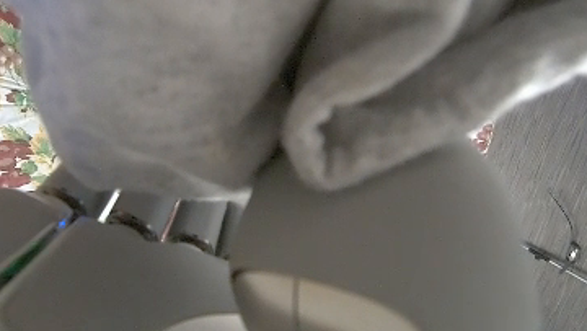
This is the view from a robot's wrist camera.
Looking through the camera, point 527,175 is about 77.0 inches away.
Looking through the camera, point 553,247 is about 74.3 inches away.
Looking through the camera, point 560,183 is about 73.5 inches away.
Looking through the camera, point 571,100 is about 72.2 inches away.
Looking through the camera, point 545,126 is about 74.9 inches away.
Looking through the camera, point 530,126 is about 76.7 inches away.
